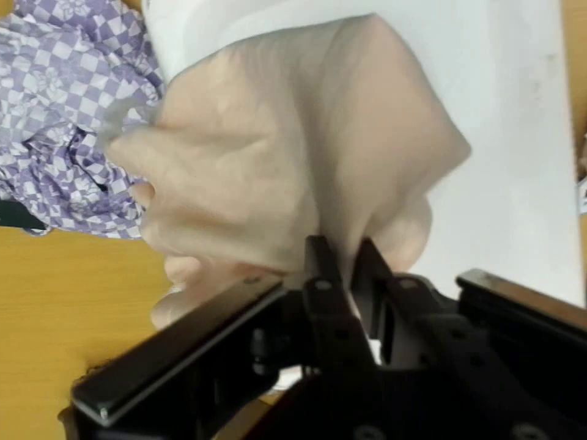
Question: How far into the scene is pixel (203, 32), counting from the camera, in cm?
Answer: 31.8cm.

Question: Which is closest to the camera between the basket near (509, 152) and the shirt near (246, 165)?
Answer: The shirt.

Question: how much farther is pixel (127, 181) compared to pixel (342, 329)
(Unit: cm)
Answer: 39.6cm.

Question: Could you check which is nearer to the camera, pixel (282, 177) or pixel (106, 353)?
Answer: Pixel (282, 177).

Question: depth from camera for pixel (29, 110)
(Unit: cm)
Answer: 45.5cm.

